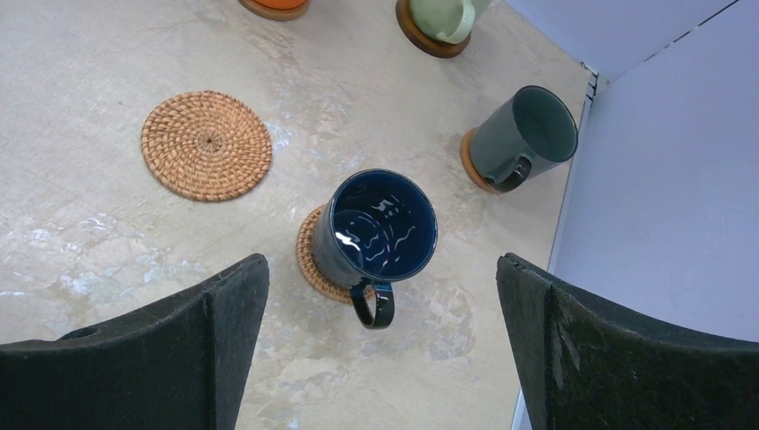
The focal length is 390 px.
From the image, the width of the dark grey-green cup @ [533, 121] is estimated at 8.3cm.
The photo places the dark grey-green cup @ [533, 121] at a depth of 43.8cm.
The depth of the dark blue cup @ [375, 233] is 37.4cm.
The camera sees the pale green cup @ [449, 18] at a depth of 45.2cm.
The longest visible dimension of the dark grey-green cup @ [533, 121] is 11.6cm.
